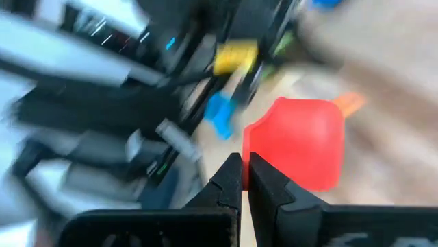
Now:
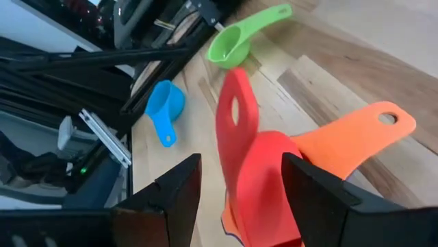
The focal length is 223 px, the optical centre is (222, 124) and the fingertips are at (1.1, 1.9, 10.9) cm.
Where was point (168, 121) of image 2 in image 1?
[223, 121]
